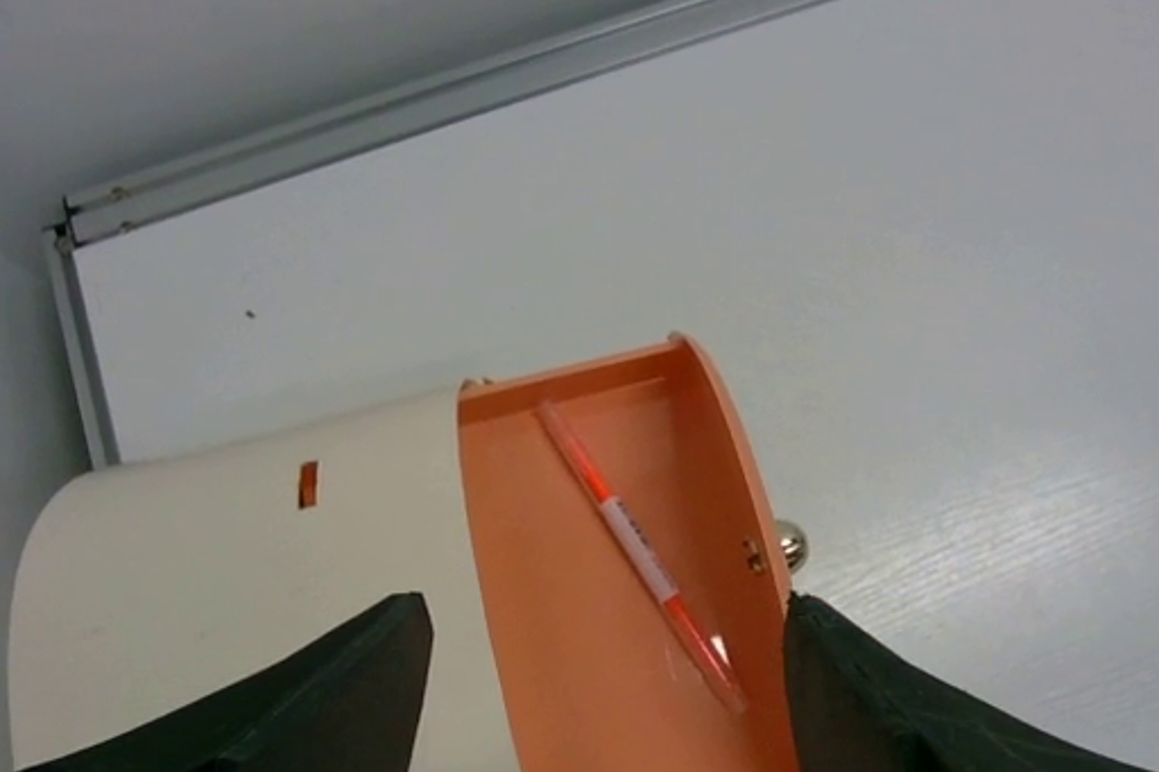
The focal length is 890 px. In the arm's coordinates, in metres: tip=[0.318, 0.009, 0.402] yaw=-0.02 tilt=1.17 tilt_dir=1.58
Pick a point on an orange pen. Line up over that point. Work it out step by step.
Orange pen: pixel (616, 517)
Where the gripper would land: (648, 708)
Gap right in the picture ≈ -0.012 m
Gap up in the picture ≈ 0.075 m
Picture right, in the arm's axes = (cos(yaw), sin(yaw)) = (cos(-0.02), sin(-0.02)) = (1.000, -0.020)
Picture up, in the arm's axes = (-sin(yaw), cos(yaw)) = (0.020, 1.000)
Move = gap right × picture right + gap up × picture up = -0.012 × (1.000, -0.020) + 0.075 × (0.020, 1.000) = (-0.011, 0.075) m
Target = tip + move = (0.318, 0.009) + (-0.011, 0.075) = (0.307, 0.084) m
Length of the move = √((-0.011)² + 0.075²) = 0.076 m
Lined up to begin with (within 0.02 m)? 0.076 ≥ 0.02, so no
